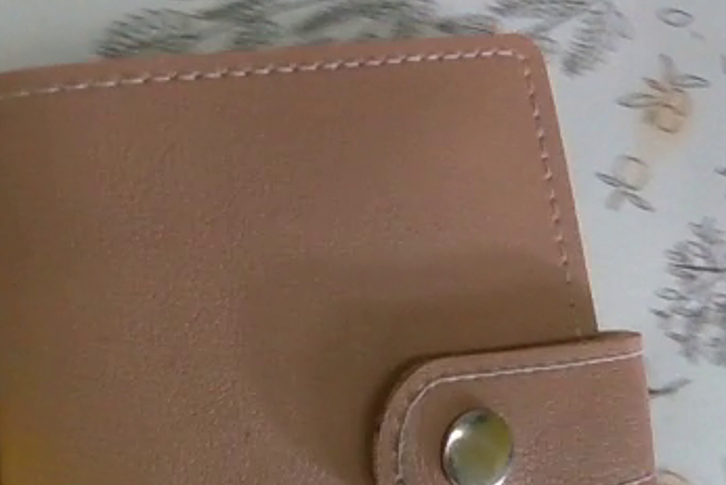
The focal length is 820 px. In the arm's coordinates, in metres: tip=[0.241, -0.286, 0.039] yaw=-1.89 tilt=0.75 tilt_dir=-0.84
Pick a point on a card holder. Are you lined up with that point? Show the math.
Card holder: at (269, 322)
Going straight down, the gripper lands at: (400, 426)
Error right in the picture ≈ -0.015 m
Error up in the picture ≈ 0.013 m
Picture right, in the arm's axes = (cos(yaw), sin(yaw)) = (cos(-1.89), sin(-1.89)) = (-0.314, -0.949)
Picture up, in the arm's axes = (-sin(yaw), cos(yaw)) = (0.949, -0.314)
Move = error right × picture right + error up × picture up = -0.015 × (-0.314, -0.949) + 0.013 × (0.949, -0.314) = (0.017, 0.010) m
Target = tip + move = (0.241, -0.286) + (0.017, 0.010) = (0.258, -0.276) m
Length of the move = √(0.017² + 0.010²) = 0.01972 m
Lined up (within 0.02 m)? 0.01972 < 0.02, so yes
